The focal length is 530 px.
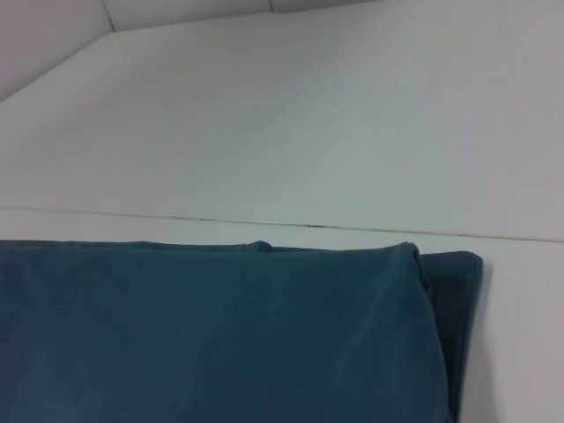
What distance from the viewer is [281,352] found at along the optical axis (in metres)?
0.337

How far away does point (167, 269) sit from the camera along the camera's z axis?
1.434 ft

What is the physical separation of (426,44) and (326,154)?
270 millimetres

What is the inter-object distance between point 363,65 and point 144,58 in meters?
0.444

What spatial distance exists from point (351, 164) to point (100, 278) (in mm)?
245

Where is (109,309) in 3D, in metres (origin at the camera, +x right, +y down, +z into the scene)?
(-0.137, 0.074, 0.415)

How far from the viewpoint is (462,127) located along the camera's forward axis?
1.667ft

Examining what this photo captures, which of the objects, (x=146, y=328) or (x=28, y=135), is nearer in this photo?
(x=146, y=328)

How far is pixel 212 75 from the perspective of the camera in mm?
795

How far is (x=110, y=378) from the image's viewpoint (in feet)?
1.169

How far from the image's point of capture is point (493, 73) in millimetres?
583

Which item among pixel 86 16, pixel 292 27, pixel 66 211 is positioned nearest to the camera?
pixel 66 211

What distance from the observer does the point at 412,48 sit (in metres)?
0.695

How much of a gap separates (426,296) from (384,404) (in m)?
0.078

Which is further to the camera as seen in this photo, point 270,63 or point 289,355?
point 270,63

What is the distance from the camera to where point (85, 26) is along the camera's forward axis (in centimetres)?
107.3

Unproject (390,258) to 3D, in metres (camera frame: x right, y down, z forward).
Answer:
(0.074, 0.032, 0.383)

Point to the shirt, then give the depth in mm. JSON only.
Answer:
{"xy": [221, 335], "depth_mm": 362}
